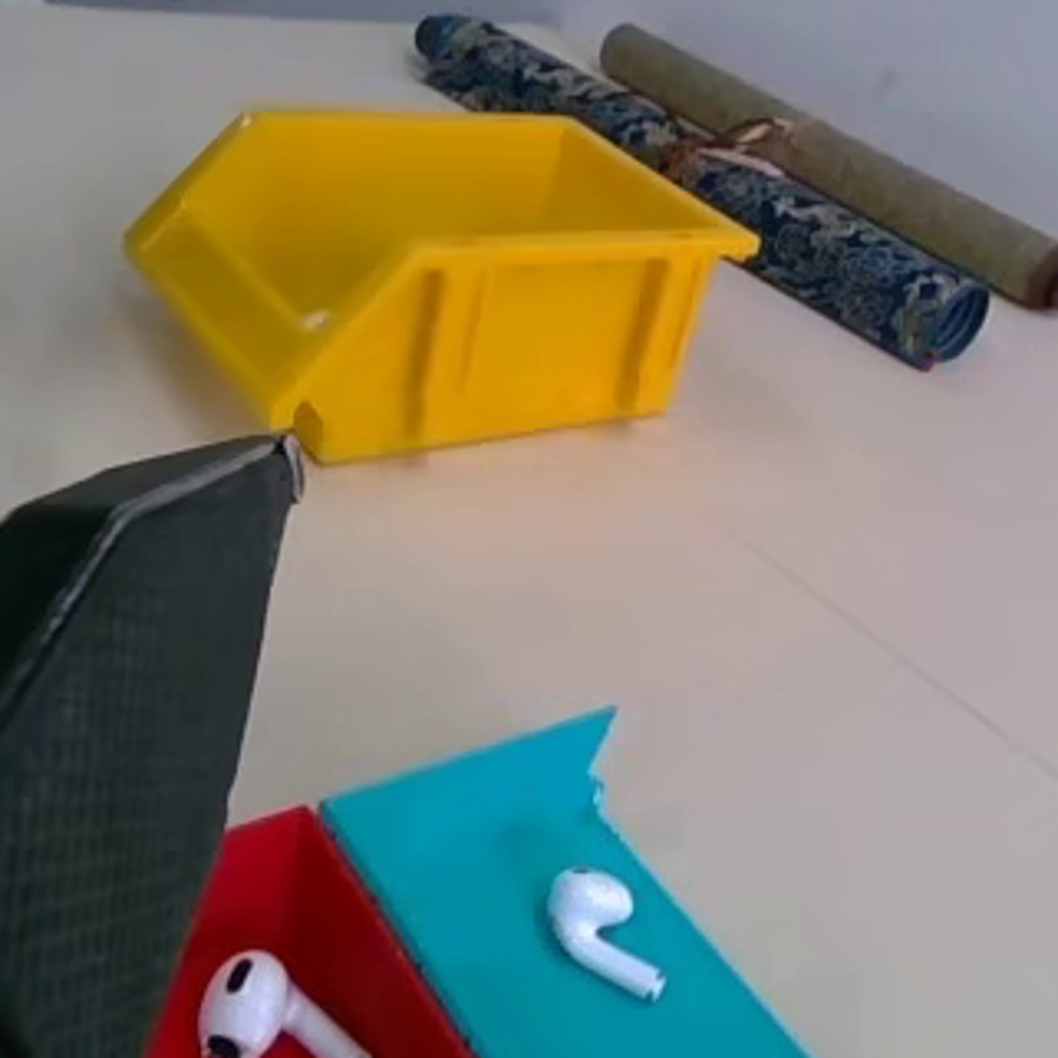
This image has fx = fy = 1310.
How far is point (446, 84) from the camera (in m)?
0.817
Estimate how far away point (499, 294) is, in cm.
43.4
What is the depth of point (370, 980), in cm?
25.3
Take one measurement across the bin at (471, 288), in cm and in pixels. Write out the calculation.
Physical size: about 19.6 cm
Endpoints: (152, 280), (699, 295)
Size in pixels = sqrt((699 - 152)^2 + (295 - 280)^2) = 547 px
